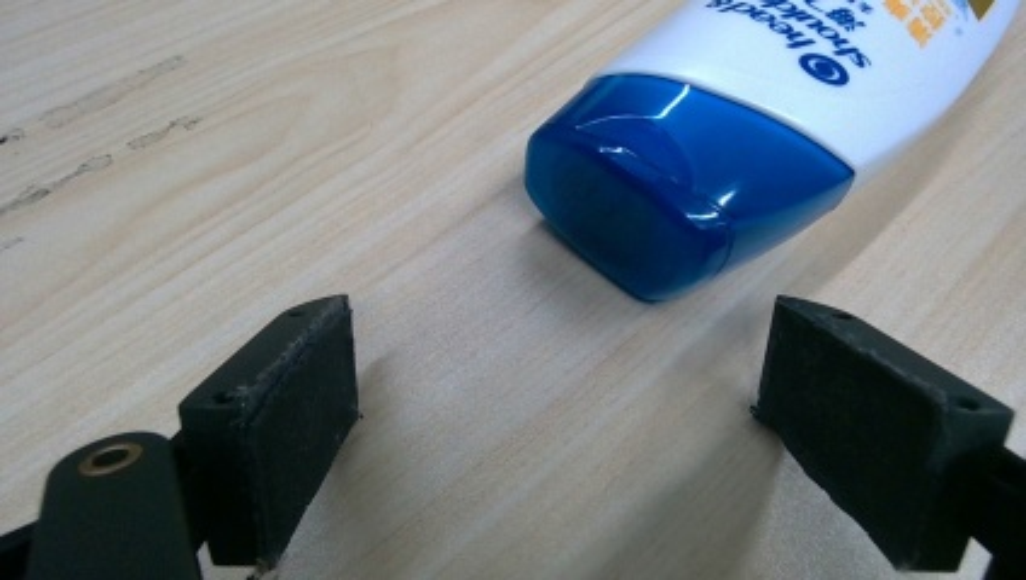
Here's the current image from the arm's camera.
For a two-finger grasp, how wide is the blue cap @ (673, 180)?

45 mm

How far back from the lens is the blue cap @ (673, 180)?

91 mm

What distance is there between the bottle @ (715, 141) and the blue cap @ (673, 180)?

11 mm

